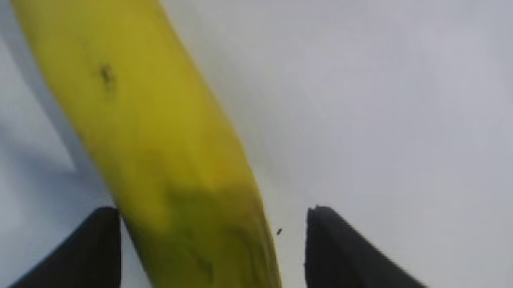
**Please give the horizontal and the vertical move that line up the jaws with the banana at (x=157, y=134). Answer in mm. Leave out the unit. Positive means right and up.**
(-13, +31)

**How far does the camera sit from the banana at (x=157, y=134), in mm? Leave out the unit.**
106

